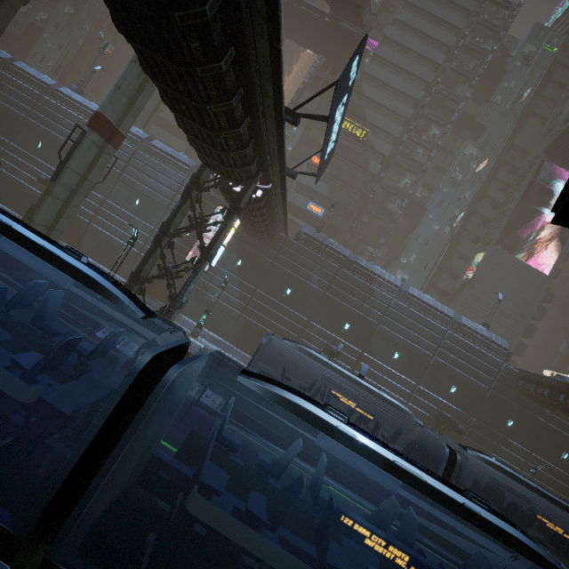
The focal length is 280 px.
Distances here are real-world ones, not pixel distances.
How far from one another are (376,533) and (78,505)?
3.90 metres

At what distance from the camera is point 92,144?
16.5 metres

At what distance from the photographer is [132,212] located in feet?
95.2

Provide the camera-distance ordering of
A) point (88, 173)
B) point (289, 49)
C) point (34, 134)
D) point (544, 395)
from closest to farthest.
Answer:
point (88, 173)
point (544, 395)
point (34, 134)
point (289, 49)

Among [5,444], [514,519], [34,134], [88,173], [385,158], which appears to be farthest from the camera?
[385,158]

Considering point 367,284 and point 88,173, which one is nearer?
point 88,173

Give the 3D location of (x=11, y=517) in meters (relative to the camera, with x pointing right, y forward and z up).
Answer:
(-3.61, 3.76, -3.08)

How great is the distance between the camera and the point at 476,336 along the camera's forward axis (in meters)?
28.0

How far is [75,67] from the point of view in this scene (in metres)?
48.2

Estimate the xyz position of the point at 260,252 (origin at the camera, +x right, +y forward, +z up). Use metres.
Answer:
(-2.45, 28.47, 3.16)

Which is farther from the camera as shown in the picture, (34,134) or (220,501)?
(34,134)

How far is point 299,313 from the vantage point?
28.2m

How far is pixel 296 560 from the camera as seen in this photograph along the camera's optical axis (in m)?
3.79

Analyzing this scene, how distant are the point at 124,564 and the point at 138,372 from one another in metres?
3.41

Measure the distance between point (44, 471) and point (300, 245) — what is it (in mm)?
24784

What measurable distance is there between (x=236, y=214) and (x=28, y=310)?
35.3 ft

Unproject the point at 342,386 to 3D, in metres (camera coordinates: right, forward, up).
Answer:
(2.57, 12.56, -4.50)

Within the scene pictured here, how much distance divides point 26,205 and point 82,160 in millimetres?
19787

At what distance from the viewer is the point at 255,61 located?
336 inches

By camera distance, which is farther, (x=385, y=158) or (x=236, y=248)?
(x=385, y=158)

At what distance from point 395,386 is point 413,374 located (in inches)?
85.1

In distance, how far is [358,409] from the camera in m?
10.3

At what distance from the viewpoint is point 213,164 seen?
13.3 metres
